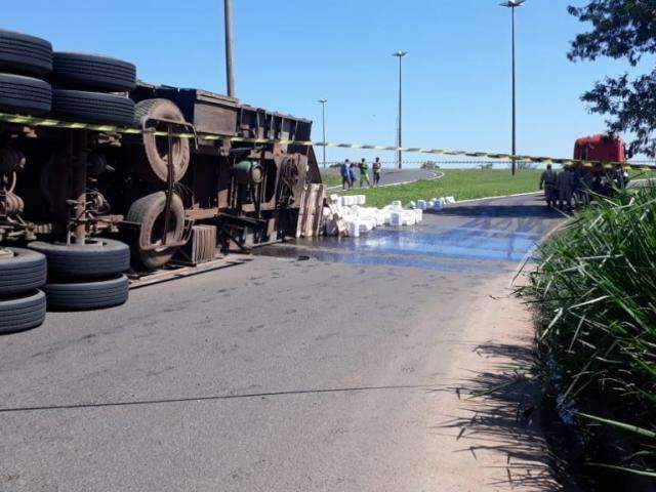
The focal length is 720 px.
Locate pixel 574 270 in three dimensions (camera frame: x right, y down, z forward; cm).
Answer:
(159, 16, 465)

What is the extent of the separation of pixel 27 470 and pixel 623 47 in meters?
25.5

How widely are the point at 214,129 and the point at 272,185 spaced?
303 cm

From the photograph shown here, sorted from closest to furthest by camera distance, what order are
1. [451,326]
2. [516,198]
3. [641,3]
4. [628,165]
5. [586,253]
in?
[586,253]
[451,326]
[628,165]
[641,3]
[516,198]

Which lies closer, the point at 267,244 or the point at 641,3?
the point at 267,244

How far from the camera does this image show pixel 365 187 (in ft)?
144

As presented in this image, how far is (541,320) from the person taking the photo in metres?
6.03

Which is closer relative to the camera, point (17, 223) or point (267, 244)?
point (17, 223)

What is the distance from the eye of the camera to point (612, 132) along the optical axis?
1025 inches

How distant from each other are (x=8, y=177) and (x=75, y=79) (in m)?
1.35

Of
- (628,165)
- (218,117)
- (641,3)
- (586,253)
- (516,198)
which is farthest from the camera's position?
(516,198)

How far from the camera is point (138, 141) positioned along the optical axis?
32.6 ft

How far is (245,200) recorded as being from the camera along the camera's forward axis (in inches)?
547

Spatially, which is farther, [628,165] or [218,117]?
[218,117]

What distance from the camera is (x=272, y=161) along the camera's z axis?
14711 mm

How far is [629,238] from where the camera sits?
178 inches

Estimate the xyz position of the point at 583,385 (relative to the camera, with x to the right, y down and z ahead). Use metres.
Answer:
(1.49, 0.81, 4.19)

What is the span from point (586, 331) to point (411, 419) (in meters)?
1.29

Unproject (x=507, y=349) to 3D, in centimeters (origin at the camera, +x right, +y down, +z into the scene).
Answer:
(171, 98, 683)

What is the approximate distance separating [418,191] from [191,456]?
34.7 meters

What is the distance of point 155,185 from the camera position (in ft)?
34.3

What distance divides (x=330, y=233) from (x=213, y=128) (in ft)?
18.6

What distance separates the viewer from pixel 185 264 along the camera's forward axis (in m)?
11.5
